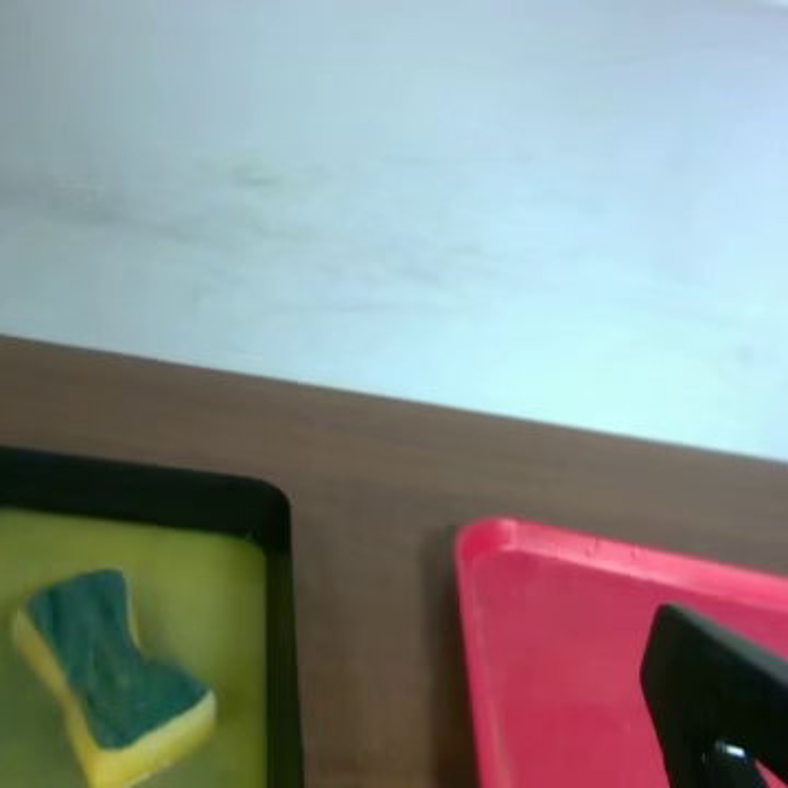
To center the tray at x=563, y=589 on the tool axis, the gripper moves 6.4 in right and 8.9 in down.
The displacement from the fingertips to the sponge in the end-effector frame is 2.4 in left, 6.1 in down and 4.8 in forward.
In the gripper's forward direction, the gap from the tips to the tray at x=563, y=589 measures 10.6 in.
